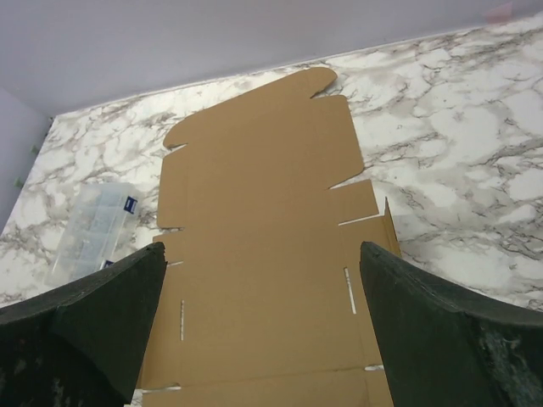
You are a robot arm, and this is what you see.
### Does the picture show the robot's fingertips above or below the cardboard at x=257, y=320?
Above

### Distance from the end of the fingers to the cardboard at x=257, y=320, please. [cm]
Approx. 33.7 cm

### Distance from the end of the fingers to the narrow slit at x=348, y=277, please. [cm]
Approx. 31.3 cm

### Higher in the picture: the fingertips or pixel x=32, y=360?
The fingertips

